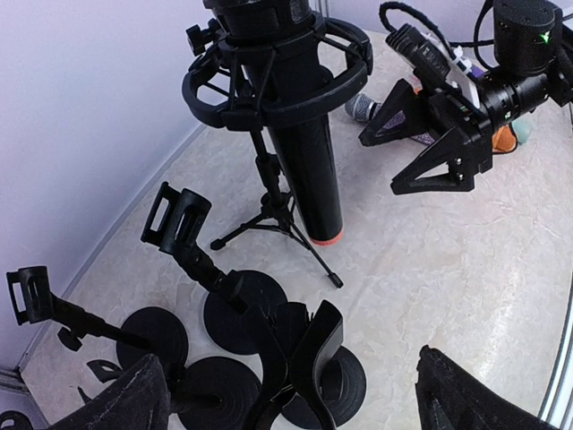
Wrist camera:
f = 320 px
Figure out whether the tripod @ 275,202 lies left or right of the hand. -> left
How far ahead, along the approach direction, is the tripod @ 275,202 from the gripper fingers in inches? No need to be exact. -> 11
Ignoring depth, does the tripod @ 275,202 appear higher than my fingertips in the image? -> yes
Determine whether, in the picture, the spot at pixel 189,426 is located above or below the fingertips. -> below
